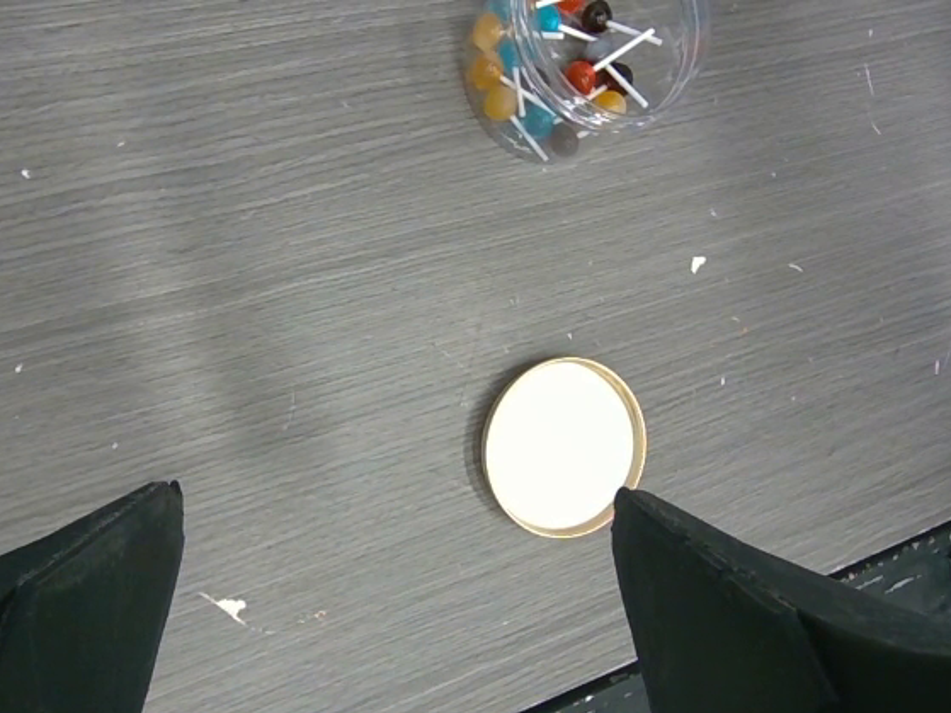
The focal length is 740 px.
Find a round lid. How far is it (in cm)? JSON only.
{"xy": [565, 441], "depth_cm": 35.3}
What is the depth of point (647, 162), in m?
0.361
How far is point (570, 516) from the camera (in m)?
0.357
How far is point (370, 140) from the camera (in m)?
0.315
